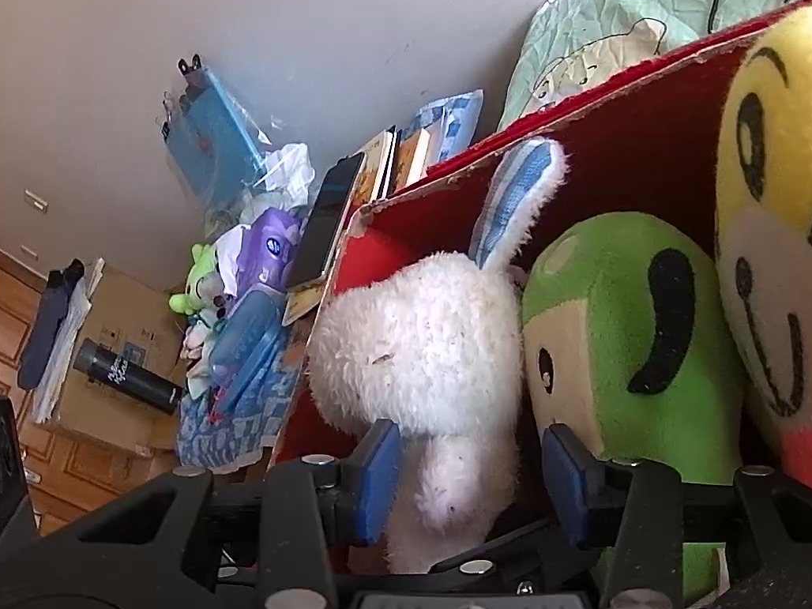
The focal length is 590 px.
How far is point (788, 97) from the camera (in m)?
0.09
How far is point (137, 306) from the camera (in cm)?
108.3
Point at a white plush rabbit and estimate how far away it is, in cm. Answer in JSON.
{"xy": [425, 355], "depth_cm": 16.3}
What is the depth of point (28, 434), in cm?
183.2
